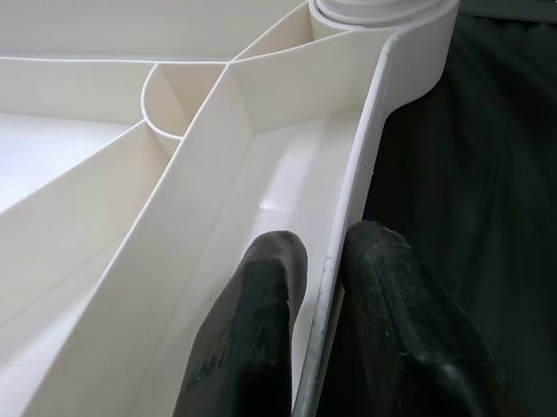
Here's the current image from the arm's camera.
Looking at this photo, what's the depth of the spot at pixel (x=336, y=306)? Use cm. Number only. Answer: 9.0
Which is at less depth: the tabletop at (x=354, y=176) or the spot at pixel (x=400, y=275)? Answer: spot at pixel (x=400, y=275)
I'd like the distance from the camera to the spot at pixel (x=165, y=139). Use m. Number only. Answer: 0.179
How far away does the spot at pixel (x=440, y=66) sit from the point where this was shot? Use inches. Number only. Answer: 7.6
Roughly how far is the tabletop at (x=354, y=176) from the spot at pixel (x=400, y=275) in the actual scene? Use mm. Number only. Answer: 42
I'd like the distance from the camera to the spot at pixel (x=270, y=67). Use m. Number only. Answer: 0.177
